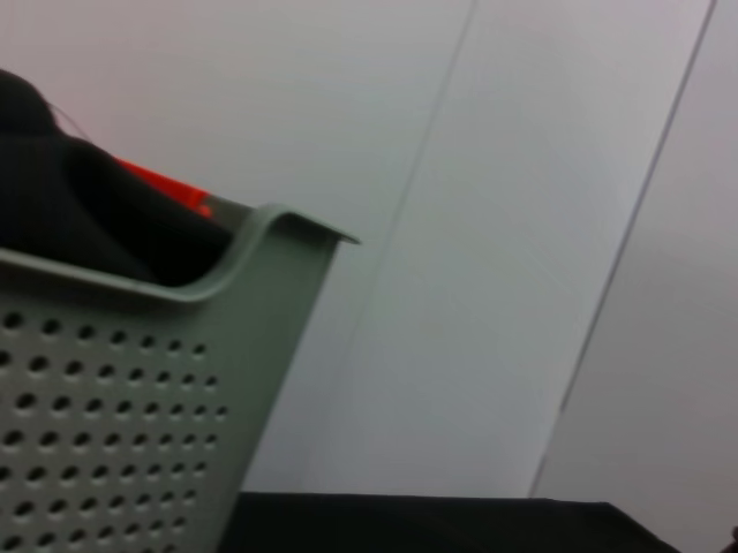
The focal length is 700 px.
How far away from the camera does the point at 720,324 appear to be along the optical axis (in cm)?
81.2

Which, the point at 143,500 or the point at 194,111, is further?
the point at 194,111

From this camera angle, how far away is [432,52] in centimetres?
60.0

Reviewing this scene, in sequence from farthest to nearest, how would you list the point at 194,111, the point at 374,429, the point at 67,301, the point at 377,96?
the point at 374,429, the point at 377,96, the point at 194,111, the point at 67,301

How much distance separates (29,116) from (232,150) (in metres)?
0.298

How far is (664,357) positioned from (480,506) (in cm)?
28.0

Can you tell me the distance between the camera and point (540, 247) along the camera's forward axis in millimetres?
786

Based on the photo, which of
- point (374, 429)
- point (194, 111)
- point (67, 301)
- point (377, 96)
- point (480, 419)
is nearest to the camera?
point (67, 301)

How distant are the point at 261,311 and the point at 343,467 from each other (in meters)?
0.462

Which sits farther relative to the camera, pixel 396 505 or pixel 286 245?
pixel 396 505

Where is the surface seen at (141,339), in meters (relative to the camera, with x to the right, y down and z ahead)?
(-0.069, 0.019, 0.221)

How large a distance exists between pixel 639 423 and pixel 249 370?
0.695 m

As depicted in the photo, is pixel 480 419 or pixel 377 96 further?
pixel 480 419

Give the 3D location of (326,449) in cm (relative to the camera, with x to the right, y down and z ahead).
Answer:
(-3.3, 16.1, 66.6)

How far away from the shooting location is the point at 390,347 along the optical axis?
677mm

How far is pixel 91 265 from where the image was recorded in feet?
0.638

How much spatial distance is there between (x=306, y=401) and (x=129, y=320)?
0.427 m

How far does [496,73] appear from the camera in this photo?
25.99 inches

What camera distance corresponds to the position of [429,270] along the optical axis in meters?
0.683

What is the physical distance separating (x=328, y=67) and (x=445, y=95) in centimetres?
13.7

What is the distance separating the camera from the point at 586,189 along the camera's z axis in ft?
2.653

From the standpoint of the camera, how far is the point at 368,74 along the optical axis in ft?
1.833

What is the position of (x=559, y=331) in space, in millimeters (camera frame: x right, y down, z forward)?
(241, 62, 857)
